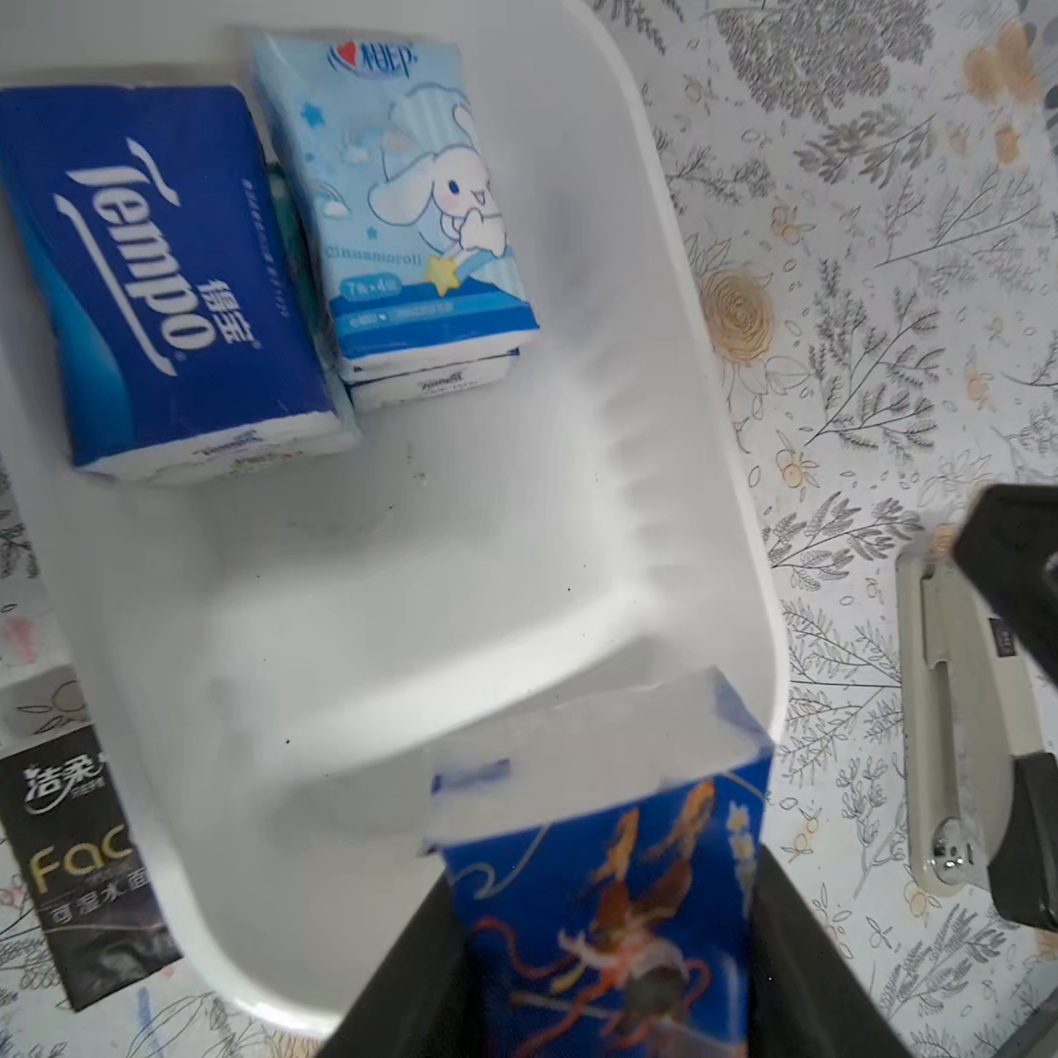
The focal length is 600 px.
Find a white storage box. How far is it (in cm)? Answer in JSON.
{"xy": [300, 614], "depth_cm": 18.1}
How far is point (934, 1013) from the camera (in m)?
0.29
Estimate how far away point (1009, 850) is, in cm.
25.2
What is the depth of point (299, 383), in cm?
13.4
